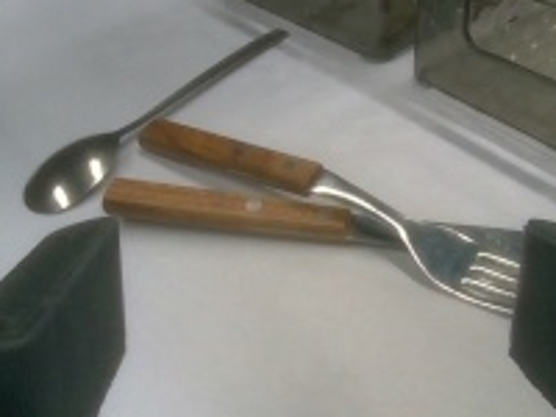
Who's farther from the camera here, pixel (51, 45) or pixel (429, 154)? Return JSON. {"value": "pixel (51, 45)"}
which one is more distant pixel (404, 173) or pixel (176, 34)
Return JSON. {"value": "pixel (176, 34)"}
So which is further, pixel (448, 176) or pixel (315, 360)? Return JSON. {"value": "pixel (448, 176)"}
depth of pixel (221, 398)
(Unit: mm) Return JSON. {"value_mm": 185}
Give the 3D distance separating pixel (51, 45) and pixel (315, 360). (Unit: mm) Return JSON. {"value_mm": 282}
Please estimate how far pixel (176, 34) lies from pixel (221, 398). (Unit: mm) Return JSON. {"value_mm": 254}
